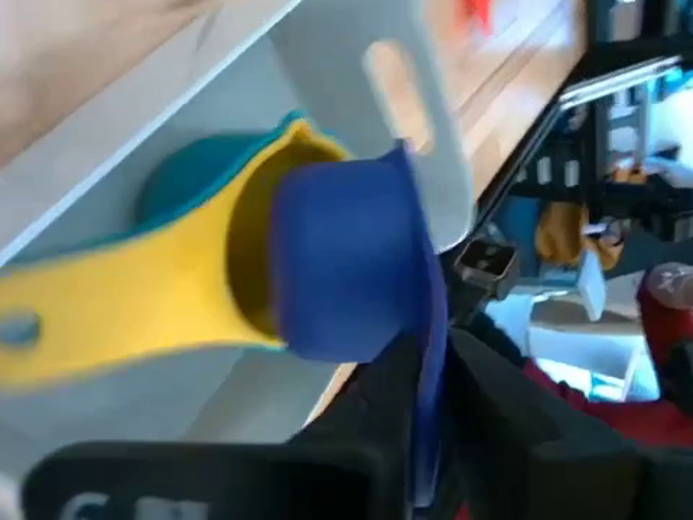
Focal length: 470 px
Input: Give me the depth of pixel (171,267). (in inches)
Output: In camera coordinates, pixel (171,267) has a depth of 5.9 inches.
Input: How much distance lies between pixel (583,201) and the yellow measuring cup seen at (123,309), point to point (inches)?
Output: Pixel (583,201) and the yellow measuring cup seen at (123,309) are 31.2 inches apart.
